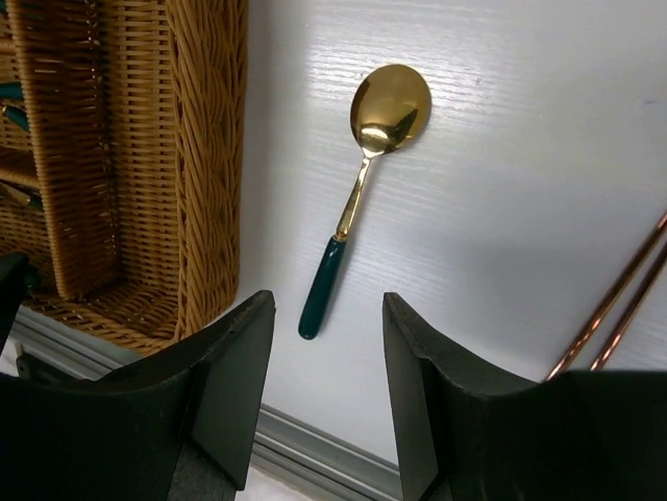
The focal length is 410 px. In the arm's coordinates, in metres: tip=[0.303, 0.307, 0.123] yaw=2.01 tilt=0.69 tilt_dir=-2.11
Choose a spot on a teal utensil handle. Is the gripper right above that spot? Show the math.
Teal utensil handle: at (316, 305)
Where the gripper would land: (409, 230)
Offset right in the image ~ -0.057 m
Offset up in the image ~ -0.056 m
Image right, in the arm's axes = (cos(yaw), sin(yaw)) = (cos(2.01), sin(2.01)) = (-0.425, 0.905)
Image up, in the arm's axes = (-sin(yaw), cos(yaw)) = (-0.905, -0.425)
Move = offset right * image right + offset up * image up = -0.057 * (-0.425, 0.905) + (-0.056) * (-0.905, -0.425) = (0.075, -0.028) m
Target = tip + move = (0.303, 0.307) + (0.075, -0.028) = (0.378, 0.279) m
Length of the move = sqrt(0.075**2 + (-0.028)**2) = 0.080 m
Lined up (within 0.02 m)? 0.080 >= 0.02, so no
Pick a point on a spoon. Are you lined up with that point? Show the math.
Spoon: at (390, 112)
Where the gripper would land: (409, 230)
Offset right in the image ~ -0.012 m
Offset up in the image ~ 0.065 m
Image right, in the arm's axes = (cos(yaw), sin(yaw)) = (cos(2.01), sin(2.01)) = (-0.425, 0.905)
Image up, in the arm's axes = (-sin(yaw), cos(yaw)) = (-0.905, -0.425)
Move = offset right * image right + offset up * image up = -0.012 * (-0.425, 0.905) + 0.065 * (-0.905, -0.425) = (-0.054, -0.038) m
Target = tip + move = (0.303, 0.307) + (-0.054, -0.038) = (0.249, 0.269) m
Length of the move = sqrt((-0.054)**2 + (-0.038)**2) = 0.066 m
Lined up (within 0.02 m)? 0.066 >= 0.02, so no
